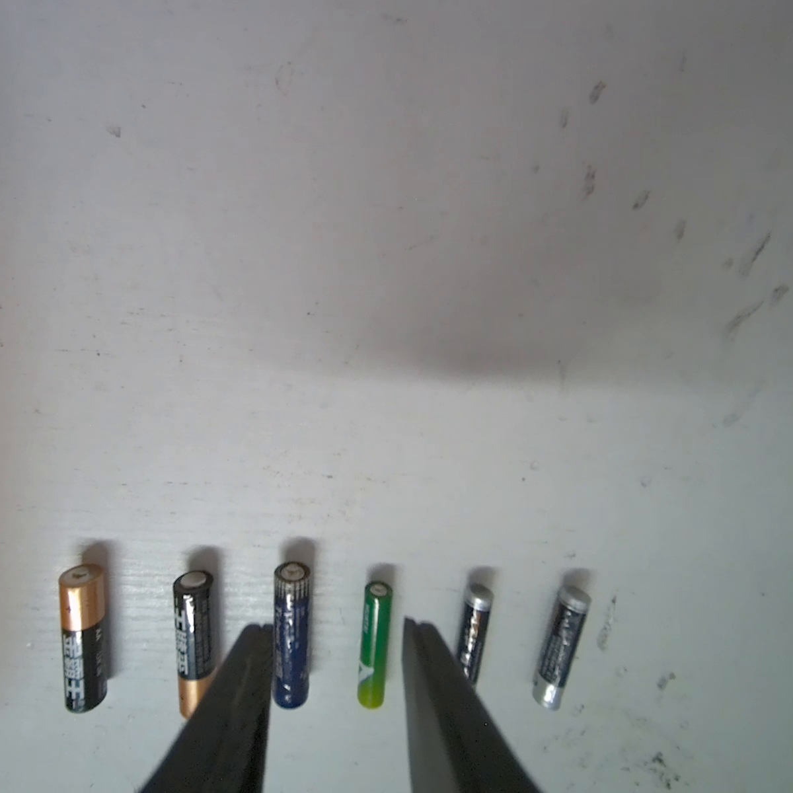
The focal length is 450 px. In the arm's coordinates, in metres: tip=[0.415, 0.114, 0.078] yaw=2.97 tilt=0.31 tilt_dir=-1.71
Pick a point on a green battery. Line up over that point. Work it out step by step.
Green battery: pixel (379, 593)
Going straight down, the gripper lands at: (335, 515)
Error right in the image ≈ 0.016 m
Error up in the image ≈ -0.024 m
Image right, in the arm's axes = (cos(yaw), sin(yaw)) = (cos(2.97), sin(2.97)) = (-0.985, 0.171)
Image up, in the arm's axes = (-sin(yaw), cos(yaw)) = (-0.171, -0.985)
Move = error right · image right + error up · image up = 0.016 · (-0.985, 0.171) + (-0.024) · (-0.171, -0.985) = (-0.012, 0.026) m
New position = tip + move = (0.415, 0.114) + (-0.012, 0.026) = (0.403, 0.140) m
Length of the move = √((-0.012)² + 0.026²) = 0.029 m
Already lined up (within 0.02 m)? 0.029 ≥ 0.02, so no
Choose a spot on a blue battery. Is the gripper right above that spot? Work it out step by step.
Blue battery: pixel (291, 634)
Going straight down, the gripper lands at: (335, 515)
Error right in the image ≈ -0.014 m
Error up in the image ≈ -0.036 m
Image right, in the arm's axes = (cos(yaw), sin(yaw)) = (cos(2.97), sin(2.97)) = (-0.985, 0.171)
Image up, in the arm's axes = (-sin(yaw), cos(yaw)) = (-0.171, -0.985)
Move = error right · image right + error up · image up = -0.014 · (-0.985, 0.171) + (-0.036) · (-0.171, -0.985) = (0.020, 0.033) m
New position = tip + move = (0.415, 0.114) + (0.020, 0.033) = (0.435, 0.147) m
Length of the move = √(0.020² + 0.033²) = 0.039 m
Lined up (within 0.02 m)? 0.039 ≥ 0.02, so no
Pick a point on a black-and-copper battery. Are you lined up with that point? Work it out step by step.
Black-and-copper battery: pixel (84, 593)
Going straight down, the gripper lands at: (335, 515)
Error right in the image ≈ -0.086 m
Error up in the image ≈ -0.023 m
Image right, in the arm's axes = (cos(yaw), sin(yaw)) = (cos(2.97), sin(2.97)) = (-0.985, 0.171)
Image up, in the arm's axes = (-sin(yaw), cos(yaw)) = (-0.171, -0.985)
Move = error right · image right + error up · image up = -0.086 · (-0.985, 0.171) + (-0.023) · (-0.171, -0.985) = (0.089, 0.008) m
New position = tip + move = (0.415, 0.114) + (0.089, 0.008) = (0.504, 0.122) m
Length of the move = √(0.089² + 0.008²) = 0.089 m
Lined up (within 0.02 m)? 0.089 ≥ 0.02, so no
